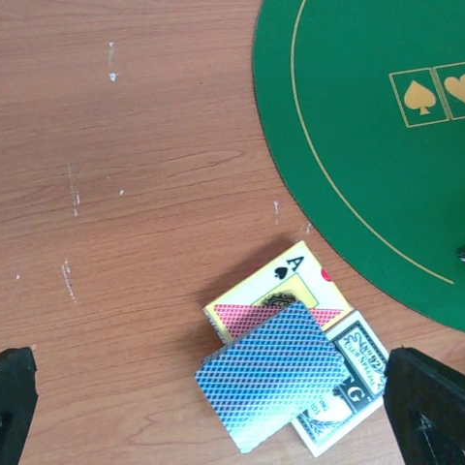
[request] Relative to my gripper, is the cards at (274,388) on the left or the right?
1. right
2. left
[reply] 1
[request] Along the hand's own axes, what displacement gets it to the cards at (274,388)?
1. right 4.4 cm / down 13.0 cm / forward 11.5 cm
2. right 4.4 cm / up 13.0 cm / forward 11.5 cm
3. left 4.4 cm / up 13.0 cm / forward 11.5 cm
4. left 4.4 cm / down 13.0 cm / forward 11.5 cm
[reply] 1
